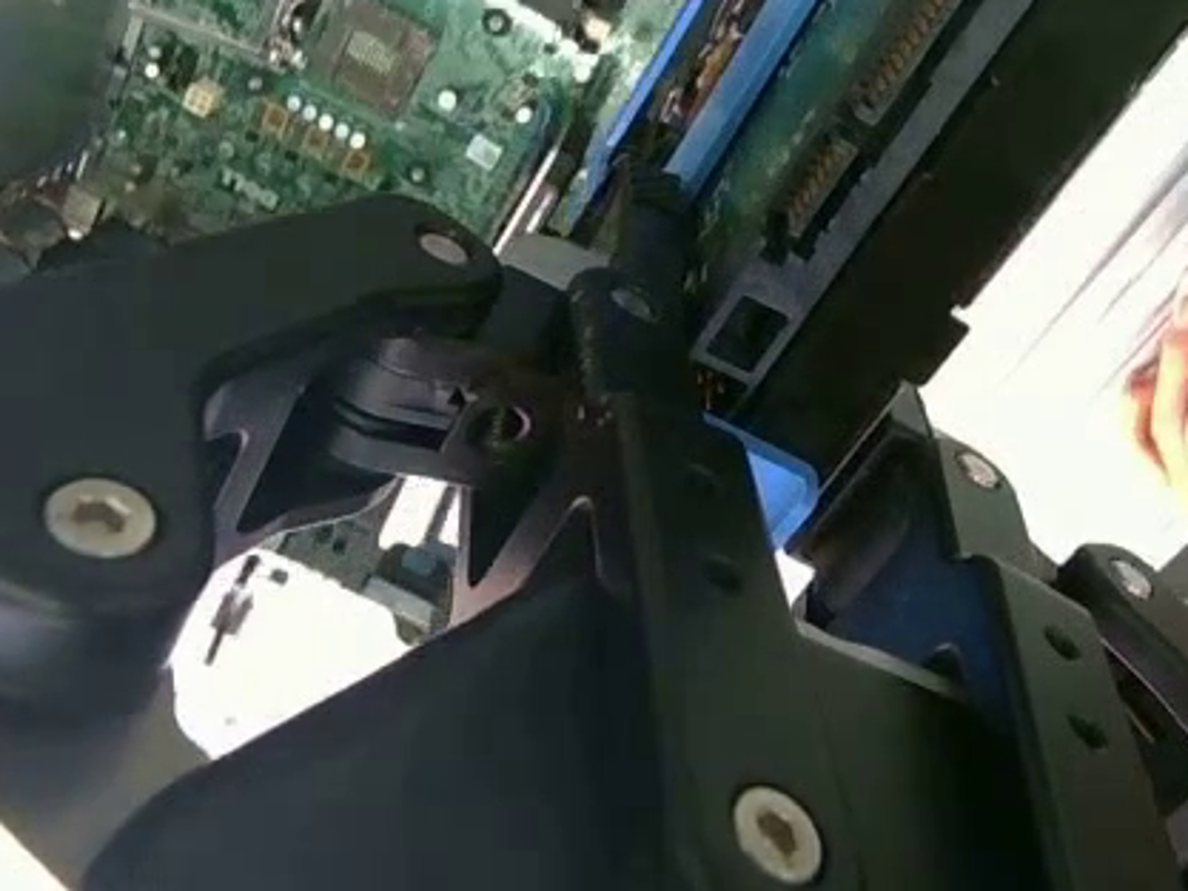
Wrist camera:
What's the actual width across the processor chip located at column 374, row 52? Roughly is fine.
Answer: Approx. 4 cm
